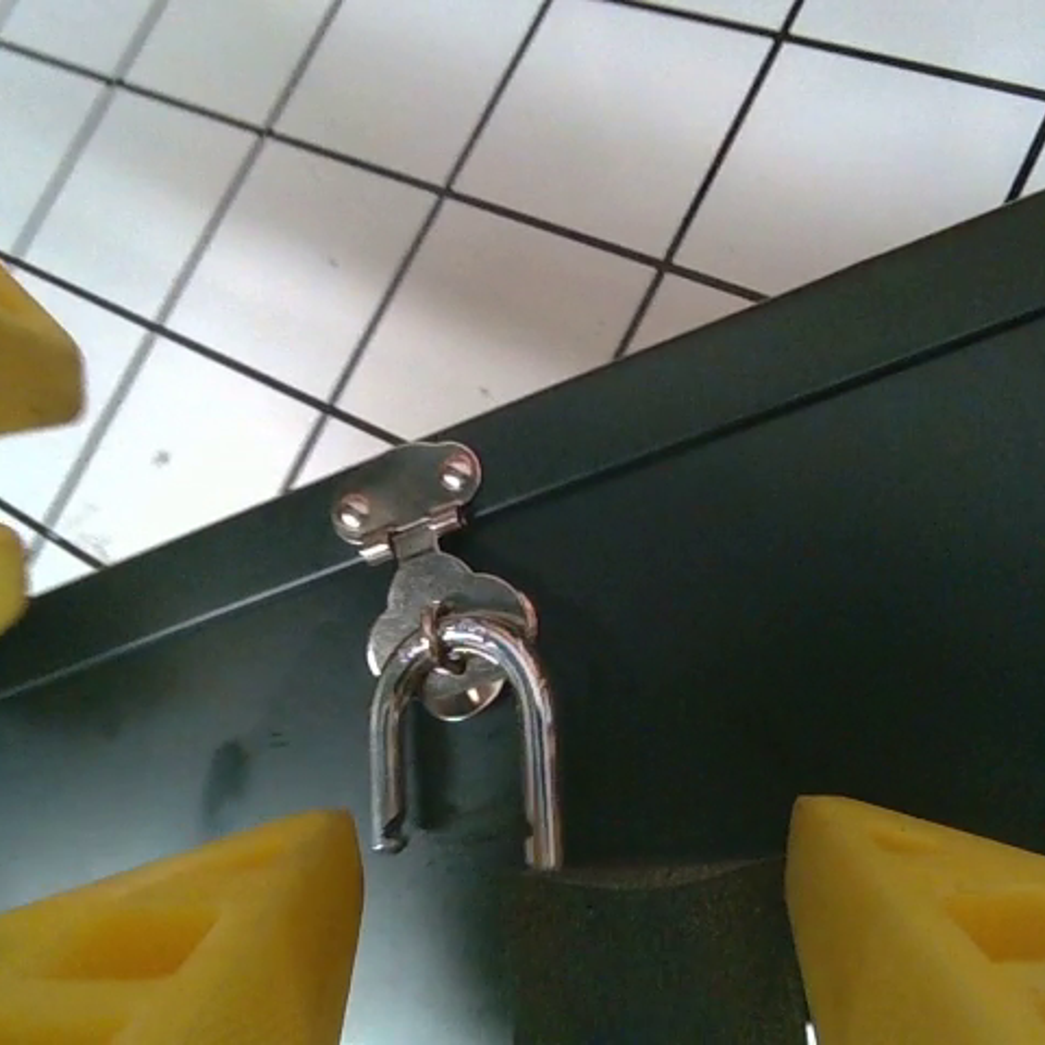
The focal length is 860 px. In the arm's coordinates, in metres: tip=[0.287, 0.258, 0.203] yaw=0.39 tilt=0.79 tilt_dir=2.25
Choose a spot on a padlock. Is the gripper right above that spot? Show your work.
Padlock: pixel (551, 752)
Spot straight below the gripper: (592, 842)
Offset right in the image ≈ -0.003 m
Offset up in the image ≈ 0.011 m
Image right, in the arm's axes = (cos(yaw), sin(yaw)) = (cos(0.39), sin(0.39)) = (0.925, 0.380)
Image up, in the arm's axes = (-sin(yaw), cos(yaw)) = (-0.380, 0.925)
Move = offset right × image right + offset up × image up = -0.003 × (0.925, 0.380) + 0.011 × (-0.380, 0.925) = (-0.007, 0.009) m
New position = tip + move = (0.287, 0.258) + (-0.007, 0.009) = (0.280, 0.267) m
Distance to move = √((-0.007)² + 0.009²) = 0.011 m
Lined up (within 0.02 m)? 0.011 < 0.02, so yes
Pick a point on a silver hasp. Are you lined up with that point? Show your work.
Silver hasp: pixel (410, 497)
Spot straight below the gripper: (592, 842)
Offset right in the image ≈ -0.024 m
Offset up in the image ≈ 0.045 m
Image right, in the arm's axes = (cos(yaw), sin(yaw)) = (cos(0.39), sin(0.39)) = (0.925, 0.380)
Image up, in the arm's axes = (-sin(yaw), cos(yaw)) = (-0.380, 0.925)
Move = offset right × image right + offset up × image up = -0.024 × (0.925, 0.380) + 0.045 × (-0.380, 0.925) = (-0.039, 0.033) m
New position = tip + move = (0.287, 0.258) + (-0.039, 0.033) = (0.248, 0.291) m
Distance to move = √((-0.039)² + 0.033²) = 0.051 m
Lined up (within 0.02 m)? 0.051 ≥ 0.02, so no
